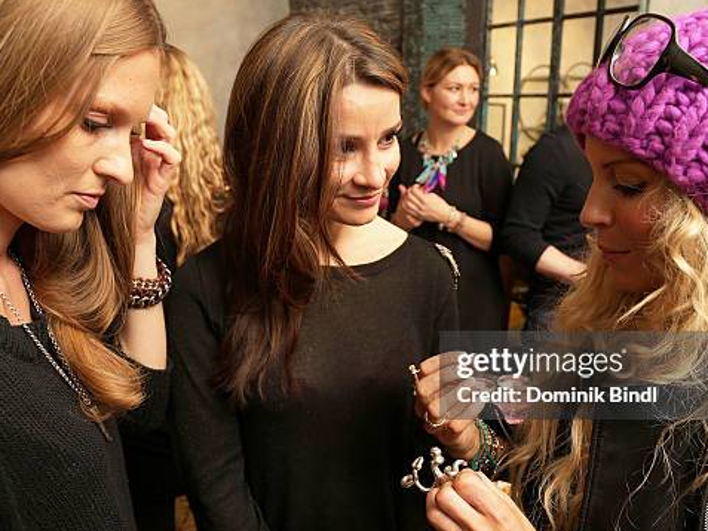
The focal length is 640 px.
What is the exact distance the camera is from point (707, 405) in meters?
0.83

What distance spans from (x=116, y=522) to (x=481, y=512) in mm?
499

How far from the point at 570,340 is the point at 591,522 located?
0.96ft

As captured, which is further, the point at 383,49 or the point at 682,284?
the point at 383,49

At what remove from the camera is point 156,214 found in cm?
114

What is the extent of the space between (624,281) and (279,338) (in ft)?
1.83

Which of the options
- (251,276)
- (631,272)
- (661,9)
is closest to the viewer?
(631,272)

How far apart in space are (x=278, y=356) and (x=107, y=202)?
374 millimetres

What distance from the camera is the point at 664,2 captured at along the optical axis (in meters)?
2.38

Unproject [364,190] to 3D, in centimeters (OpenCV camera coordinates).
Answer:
(2, -13, 108)

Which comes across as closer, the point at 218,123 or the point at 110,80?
the point at 110,80

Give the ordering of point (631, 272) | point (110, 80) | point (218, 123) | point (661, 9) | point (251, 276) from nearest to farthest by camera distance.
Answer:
point (110, 80) → point (631, 272) → point (251, 276) → point (661, 9) → point (218, 123)

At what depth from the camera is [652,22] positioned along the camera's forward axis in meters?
0.88

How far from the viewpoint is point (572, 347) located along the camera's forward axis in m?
1.04

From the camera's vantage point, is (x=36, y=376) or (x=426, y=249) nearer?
(x=36, y=376)

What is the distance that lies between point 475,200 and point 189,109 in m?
1.10

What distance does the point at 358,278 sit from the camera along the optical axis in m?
1.16

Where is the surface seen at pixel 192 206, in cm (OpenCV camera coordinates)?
(-48, -18, 192)

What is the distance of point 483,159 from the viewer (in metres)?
2.47

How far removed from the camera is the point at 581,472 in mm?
979

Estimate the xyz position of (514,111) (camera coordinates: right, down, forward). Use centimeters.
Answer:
(87, -83, 348)

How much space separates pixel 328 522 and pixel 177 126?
1.29 m

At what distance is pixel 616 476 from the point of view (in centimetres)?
87
